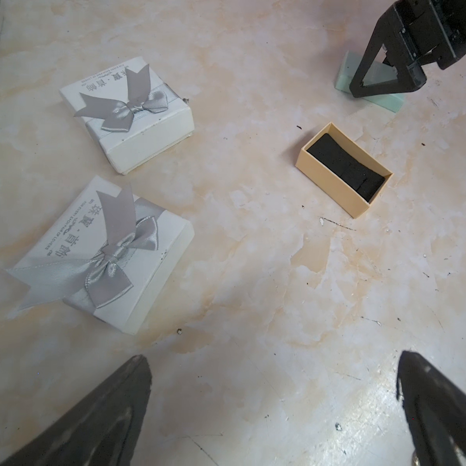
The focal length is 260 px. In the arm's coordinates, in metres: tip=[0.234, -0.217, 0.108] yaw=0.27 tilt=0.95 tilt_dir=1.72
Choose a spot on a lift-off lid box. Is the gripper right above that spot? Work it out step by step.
Lift-off lid box: pixel (346, 169)
Where the gripper would land: (249, 367)
Error right in the picture ≈ 0.086 m
Error up in the picture ≈ 0.157 m
Picture right, in the arm's axes = (cos(yaw), sin(yaw)) = (cos(0.27), sin(0.27)) = (0.964, 0.267)
Picture up, in the arm's axes = (-sin(yaw), cos(yaw)) = (-0.267, 0.964)
Move = error right × picture right + error up × picture up = 0.086 × (0.964, 0.267) + 0.157 × (-0.267, 0.964) = (0.041, 0.174) m
New position = tip + move = (0.234, -0.217) + (0.041, 0.174) = (0.275, -0.043) m
Distance to move = √(0.041² + 0.174²) = 0.179 m
Lined up (within 0.02 m)? 0.179 ≥ 0.02, so no
